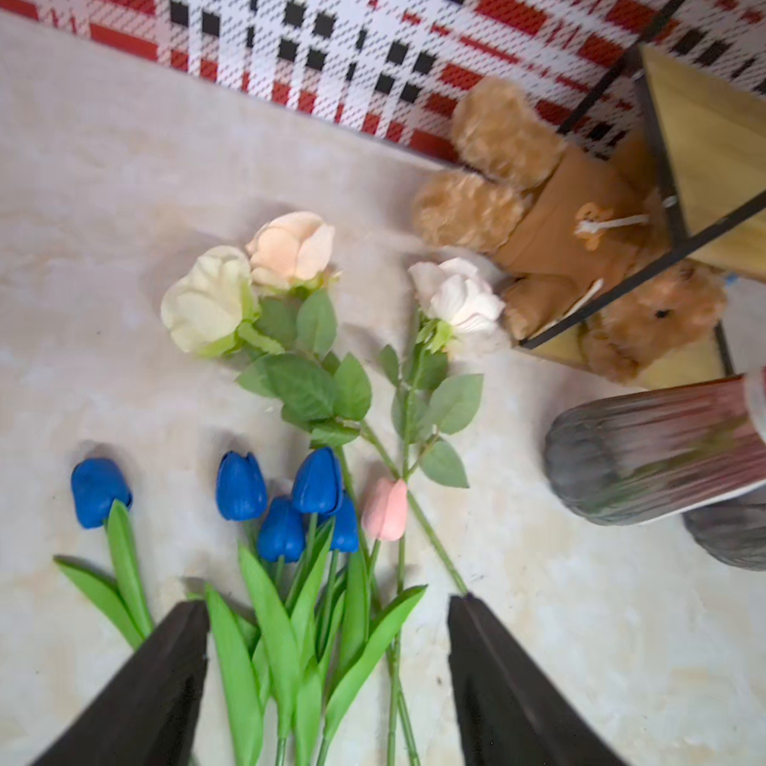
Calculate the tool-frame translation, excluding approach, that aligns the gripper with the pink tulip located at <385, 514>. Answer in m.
0.043 metres to the right, 0.136 metres down
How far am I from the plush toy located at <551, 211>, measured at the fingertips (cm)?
40.5 centimetres
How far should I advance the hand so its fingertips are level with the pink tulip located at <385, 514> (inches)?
6.9 inches
